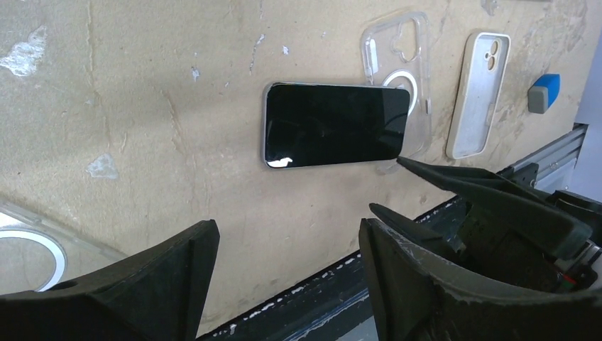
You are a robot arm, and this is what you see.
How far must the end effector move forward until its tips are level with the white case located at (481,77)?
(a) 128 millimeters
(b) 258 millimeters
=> b
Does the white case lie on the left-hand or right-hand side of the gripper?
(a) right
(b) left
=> a
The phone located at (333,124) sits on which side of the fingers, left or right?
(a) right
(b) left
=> a
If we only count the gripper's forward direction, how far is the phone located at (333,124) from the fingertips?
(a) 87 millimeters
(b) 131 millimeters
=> b
